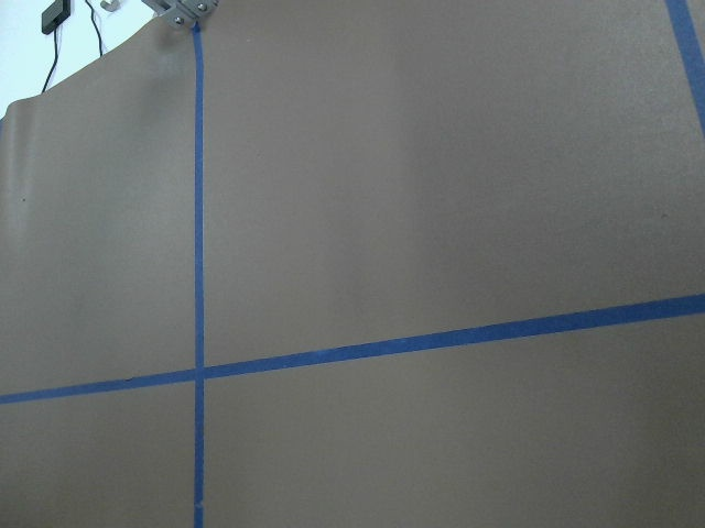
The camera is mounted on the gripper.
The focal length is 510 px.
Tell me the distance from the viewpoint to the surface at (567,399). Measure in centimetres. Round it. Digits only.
29
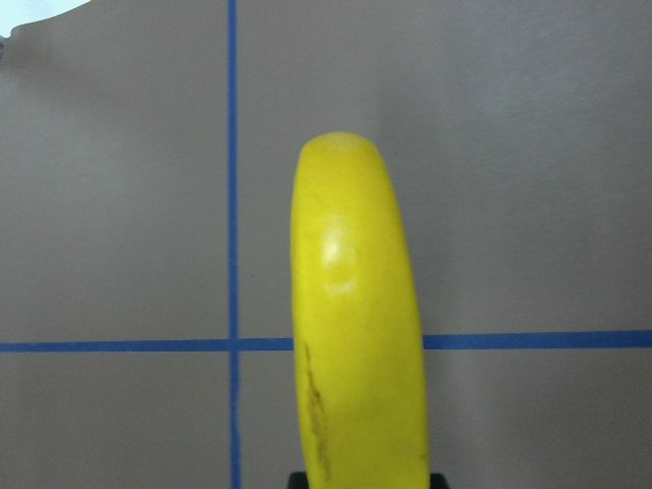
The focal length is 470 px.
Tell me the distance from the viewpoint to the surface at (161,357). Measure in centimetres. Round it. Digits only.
43
